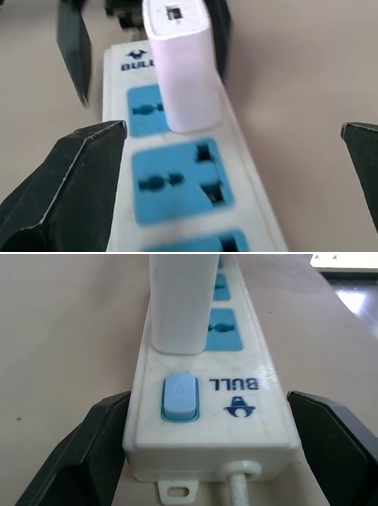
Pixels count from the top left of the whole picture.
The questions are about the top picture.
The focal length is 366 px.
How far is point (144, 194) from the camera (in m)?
0.141
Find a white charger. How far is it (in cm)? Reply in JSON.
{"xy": [182, 57], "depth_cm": 14.1}
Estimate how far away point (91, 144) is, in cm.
7.8
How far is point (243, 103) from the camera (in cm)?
22.1
